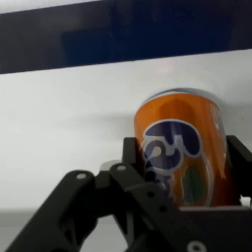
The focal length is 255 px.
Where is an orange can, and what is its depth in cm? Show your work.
Position in the image: (178, 108)
Opposite edges: (144, 160), (226, 142)
Span in the image = √((226 - 144)² + (160 - 142)²) = 84 px
Real span ≈ 4.8 cm
Depth = focal length · real span / span in the image = 255 · 4.8 / 84 = 14.6 cm
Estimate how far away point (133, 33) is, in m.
0.161
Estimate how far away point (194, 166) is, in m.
0.130
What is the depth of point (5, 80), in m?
0.160
